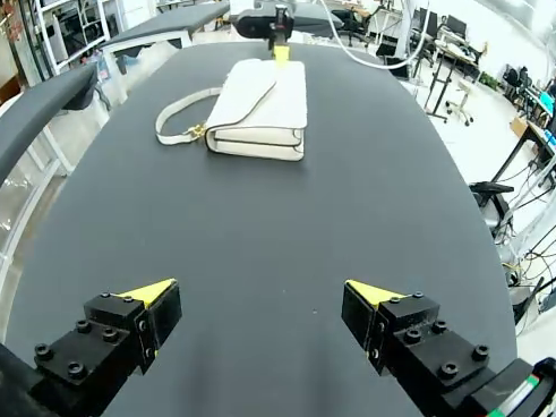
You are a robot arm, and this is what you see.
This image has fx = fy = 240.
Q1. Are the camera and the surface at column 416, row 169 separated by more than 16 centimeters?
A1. yes

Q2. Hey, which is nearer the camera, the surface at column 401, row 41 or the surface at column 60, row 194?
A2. surface at column 60, row 194

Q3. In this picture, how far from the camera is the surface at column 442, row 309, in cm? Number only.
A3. 21.0

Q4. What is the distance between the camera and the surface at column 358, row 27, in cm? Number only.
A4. 331.0

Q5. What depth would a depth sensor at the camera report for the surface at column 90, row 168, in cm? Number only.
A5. 31.5

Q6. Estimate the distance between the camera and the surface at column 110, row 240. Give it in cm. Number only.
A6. 24.3

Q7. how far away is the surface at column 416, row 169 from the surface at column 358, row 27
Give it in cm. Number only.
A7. 458.3

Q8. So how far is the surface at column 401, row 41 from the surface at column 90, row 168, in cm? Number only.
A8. 216.6

